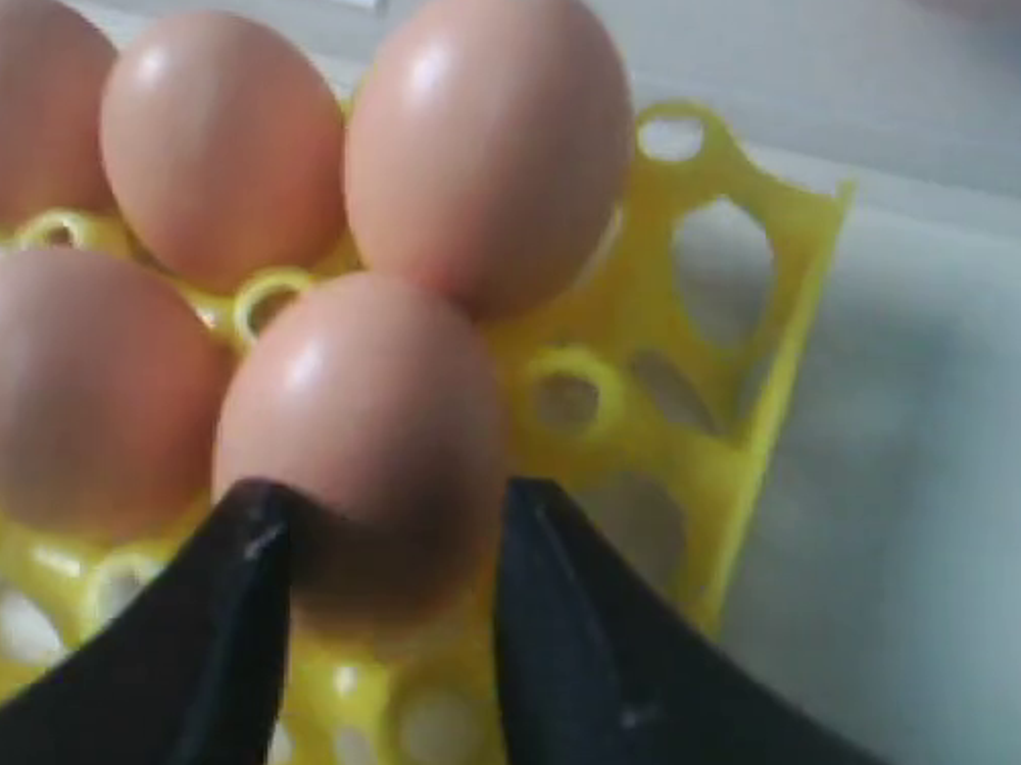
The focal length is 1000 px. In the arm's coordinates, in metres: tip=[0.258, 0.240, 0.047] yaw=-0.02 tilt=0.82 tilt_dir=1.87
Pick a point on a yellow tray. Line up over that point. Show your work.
Yellow tray: at (368, 721)
Spot straight below the gripper: (398, 548)
Offset right in the picture ≈ -0.010 m
Offset up in the picture ≈ -0.018 m
Picture right, in the arm's axes = (cos(yaw), sin(yaw)) = (cos(-0.02), sin(-0.02)) = (1.000, -0.020)
Picture up, in the arm's axes = (-sin(yaw), cos(yaw)) = (0.020, 1.000)
Move = offset right * picture right + offset up * picture up = -0.010 * (1.000, -0.020) + (-0.018) * (0.020, 1.000) = (-0.010, -0.018) m
New position = tip + move = (0.258, 0.240) + (-0.010, -0.018) = (0.248, 0.222) m
Length of the move = sqrt((-0.010)^2 + (-0.018)^2) = 0.021 m
Lined up before moving (within 0.02 m)? 0.021 >= 0.02, so no
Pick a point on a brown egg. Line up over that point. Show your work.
Brown egg: at (223, 121)
Spot straight below the gripper: (398, 548)
Offset right in the picture ≈ -0.029 m
Offset up in the picture ≈ 0.066 m
Picture right, in the arm's axes = (cos(yaw), sin(yaw)) = (cos(-0.02), sin(-0.02)) = (1.000, -0.020)
Picture up, in the arm's axes = (-sin(yaw), cos(yaw)) = (0.020, 1.000)
Move = offset right * picture right + offset up * picture up = -0.029 * (1.000, -0.020) + 0.066 * (0.020, 1.000) = (-0.028, 0.067) m
New position = tip + move = (0.258, 0.240) + (-0.028, 0.067) = (0.230, 0.307) m
Length of the move = sqrt((-0.028)^2 + 0.067^2) = 0.073 m
Lined up before moving (within 0.02 m)? 0.073 >= 0.02, so no
